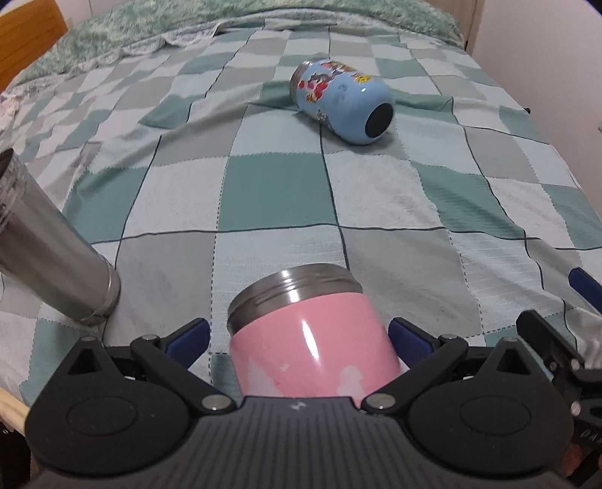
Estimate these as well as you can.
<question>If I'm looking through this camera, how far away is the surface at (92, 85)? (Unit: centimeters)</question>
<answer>47.7 cm.</answer>
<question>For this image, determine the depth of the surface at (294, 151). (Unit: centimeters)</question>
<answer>28.0 cm.</answer>
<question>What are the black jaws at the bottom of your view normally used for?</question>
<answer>They are used for gripping and holding objects.</answer>
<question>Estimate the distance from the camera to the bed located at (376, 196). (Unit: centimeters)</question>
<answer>24.2 cm.</answer>
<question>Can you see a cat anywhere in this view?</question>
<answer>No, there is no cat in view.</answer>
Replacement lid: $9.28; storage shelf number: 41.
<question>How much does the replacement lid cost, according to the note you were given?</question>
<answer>It costs $9.28.</answer>
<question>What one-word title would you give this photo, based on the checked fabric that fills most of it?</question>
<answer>Bedspread</answer>
